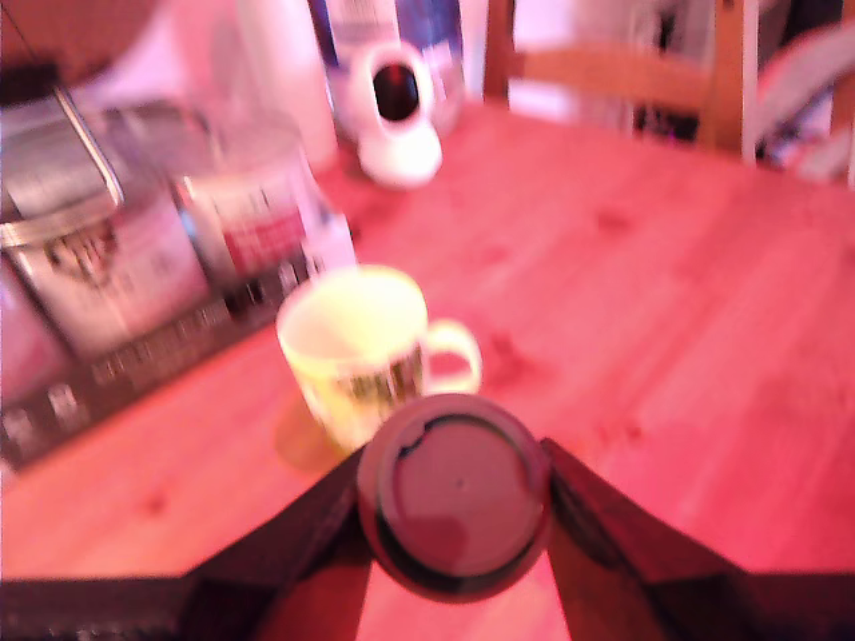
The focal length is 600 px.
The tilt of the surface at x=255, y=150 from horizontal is 2°.
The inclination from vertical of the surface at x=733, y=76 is 0°.
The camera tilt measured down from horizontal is 41°.
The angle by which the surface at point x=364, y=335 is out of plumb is 10°.
